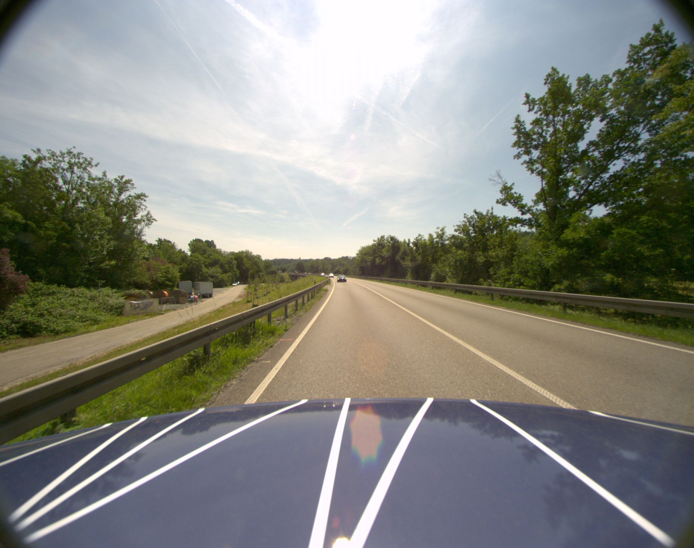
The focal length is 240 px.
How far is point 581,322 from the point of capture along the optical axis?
721cm

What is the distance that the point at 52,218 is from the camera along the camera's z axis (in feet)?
88.4

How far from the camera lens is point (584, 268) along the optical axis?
11.2 m

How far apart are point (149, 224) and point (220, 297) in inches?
699

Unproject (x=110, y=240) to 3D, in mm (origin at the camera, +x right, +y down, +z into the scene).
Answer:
(-35768, -5446, 36586)

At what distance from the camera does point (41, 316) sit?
1944 centimetres

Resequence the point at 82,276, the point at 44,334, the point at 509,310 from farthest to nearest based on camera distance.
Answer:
the point at 82,276, the point at 44,334, the point at 509,310

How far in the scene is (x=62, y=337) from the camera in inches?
715

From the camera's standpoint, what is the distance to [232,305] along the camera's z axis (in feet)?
126

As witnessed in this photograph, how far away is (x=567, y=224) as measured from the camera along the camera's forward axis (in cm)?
1104

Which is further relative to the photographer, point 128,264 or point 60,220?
point 128,264

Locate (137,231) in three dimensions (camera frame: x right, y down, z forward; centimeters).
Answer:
(-3246, -688, 3751)

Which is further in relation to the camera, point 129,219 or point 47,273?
point 129,219

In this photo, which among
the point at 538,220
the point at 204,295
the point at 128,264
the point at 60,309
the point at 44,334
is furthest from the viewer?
the point at 204,295

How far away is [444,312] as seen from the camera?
390 inches

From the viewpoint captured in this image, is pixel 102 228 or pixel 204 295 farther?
pixel 204 295

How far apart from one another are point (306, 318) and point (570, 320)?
8660 mm

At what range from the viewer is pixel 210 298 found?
49.2 meters

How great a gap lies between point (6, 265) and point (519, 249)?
107 ft

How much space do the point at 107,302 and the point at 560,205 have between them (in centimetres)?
4153

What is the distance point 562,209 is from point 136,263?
58608 millimetres

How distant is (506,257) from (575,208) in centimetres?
527

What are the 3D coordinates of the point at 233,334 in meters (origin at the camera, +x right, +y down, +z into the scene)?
(-2.27, 1.15, 4.80)
